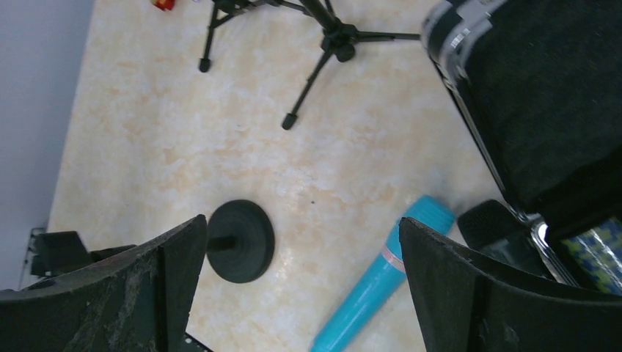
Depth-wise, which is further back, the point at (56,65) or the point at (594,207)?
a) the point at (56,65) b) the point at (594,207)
a

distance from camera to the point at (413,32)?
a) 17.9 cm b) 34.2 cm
b

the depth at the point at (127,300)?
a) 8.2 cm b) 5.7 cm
a

